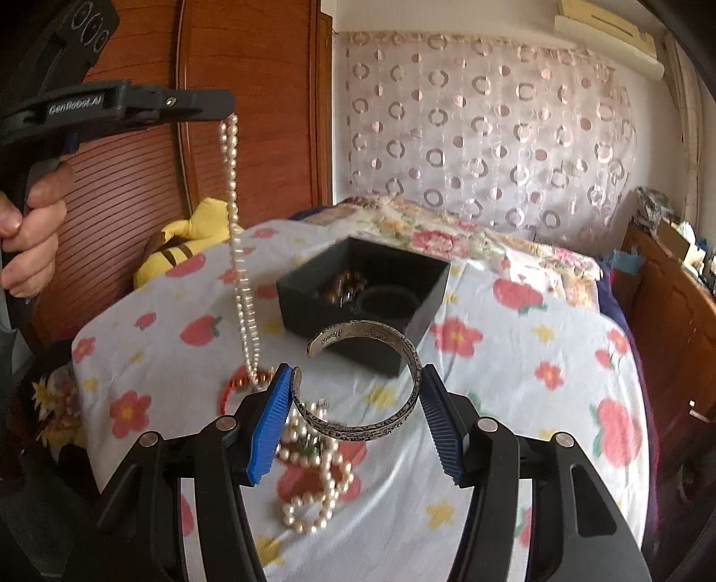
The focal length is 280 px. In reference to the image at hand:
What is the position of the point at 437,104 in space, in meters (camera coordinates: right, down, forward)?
(0.582, -1.430, 1.555)

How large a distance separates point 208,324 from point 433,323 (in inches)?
9.75

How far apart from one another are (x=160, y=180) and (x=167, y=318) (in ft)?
2.273

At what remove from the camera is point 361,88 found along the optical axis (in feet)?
5.633

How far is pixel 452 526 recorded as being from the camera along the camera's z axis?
122 mm

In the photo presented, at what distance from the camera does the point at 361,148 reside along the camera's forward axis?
2.031 m

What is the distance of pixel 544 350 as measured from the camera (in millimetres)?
243

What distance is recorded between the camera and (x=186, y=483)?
0.136m

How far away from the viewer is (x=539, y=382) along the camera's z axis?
0.211m

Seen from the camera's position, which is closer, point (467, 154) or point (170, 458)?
point (170, 458)

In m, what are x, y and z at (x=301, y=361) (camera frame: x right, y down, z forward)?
(-0.050, 0.053, 0.241)

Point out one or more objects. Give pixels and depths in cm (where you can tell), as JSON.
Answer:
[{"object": "long pearl necklace", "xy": [237, 251]}, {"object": "black box", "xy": [363, 300], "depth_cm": 30.3}, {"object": "red cord bracelet", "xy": [233, 385]}, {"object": "wooden wardrobe", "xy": [251, 134], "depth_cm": 88.7}, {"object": "silver cuff bangle", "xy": [372, 381]}, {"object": "pearl bracelet", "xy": [328, 503]}]

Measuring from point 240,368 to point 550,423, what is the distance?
0.278 meters

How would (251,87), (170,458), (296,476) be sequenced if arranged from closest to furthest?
1. (170,458)
2. (296,476)
3. (251,87)

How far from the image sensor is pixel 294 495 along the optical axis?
142mm

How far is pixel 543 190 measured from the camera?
1.504 meters

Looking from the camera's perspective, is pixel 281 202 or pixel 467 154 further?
pixel 467 154

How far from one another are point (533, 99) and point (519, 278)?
4.738 ft
